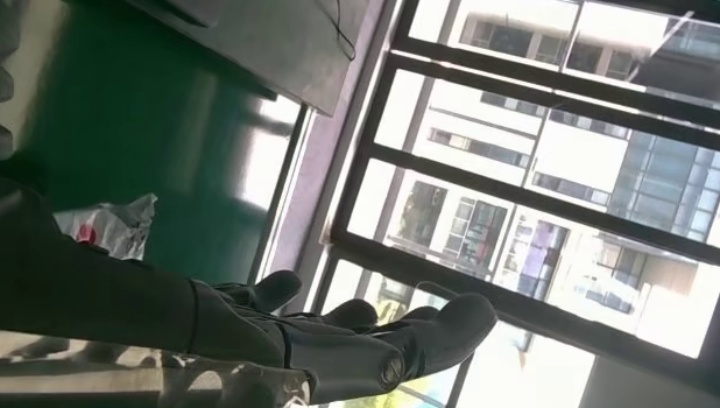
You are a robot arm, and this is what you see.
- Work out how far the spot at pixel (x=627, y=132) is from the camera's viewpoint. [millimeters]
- ~2293 mm.
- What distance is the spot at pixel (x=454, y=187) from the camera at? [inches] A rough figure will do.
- ~100 in.
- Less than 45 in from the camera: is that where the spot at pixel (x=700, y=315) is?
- No.
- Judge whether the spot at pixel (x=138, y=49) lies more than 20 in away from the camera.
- No.
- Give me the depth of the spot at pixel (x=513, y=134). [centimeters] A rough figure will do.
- ~247 cm.
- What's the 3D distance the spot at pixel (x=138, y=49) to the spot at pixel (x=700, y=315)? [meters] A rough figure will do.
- ~2.43 m.
